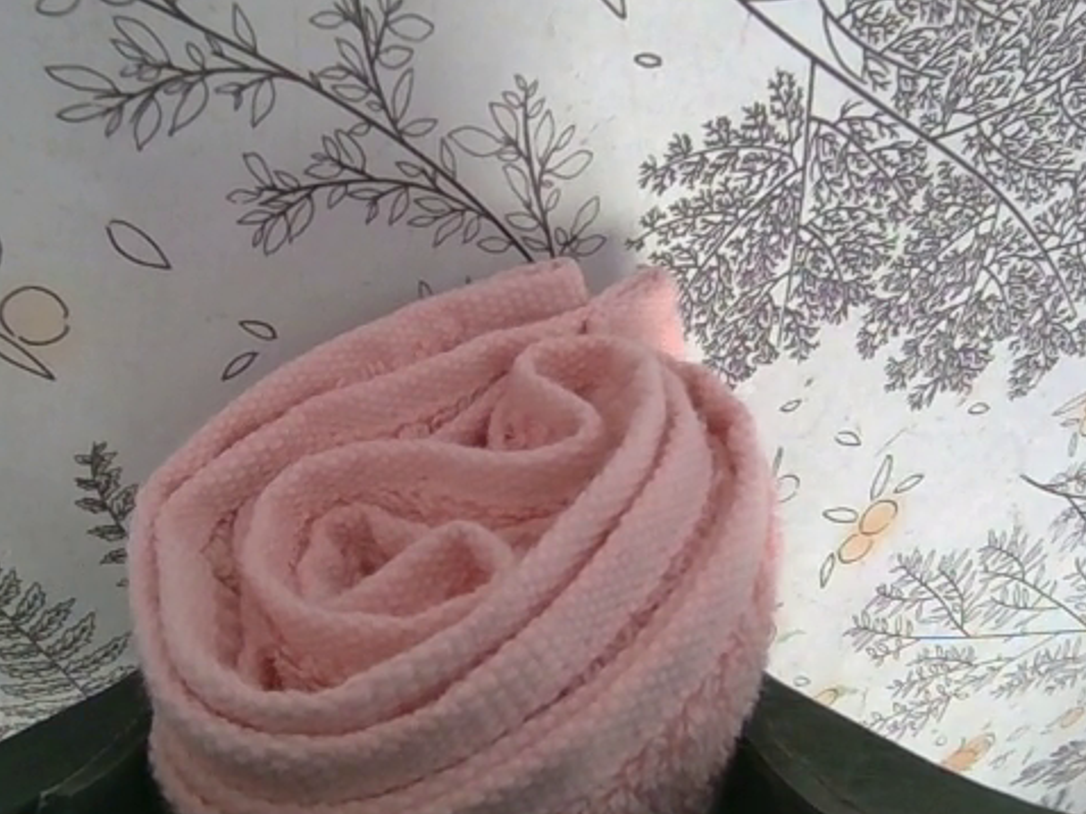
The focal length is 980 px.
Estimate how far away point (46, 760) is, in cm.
8.5
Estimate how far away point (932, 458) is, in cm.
19.6
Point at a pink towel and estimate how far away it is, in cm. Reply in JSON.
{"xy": [455, 530], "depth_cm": 10.2}
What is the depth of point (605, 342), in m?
0.116
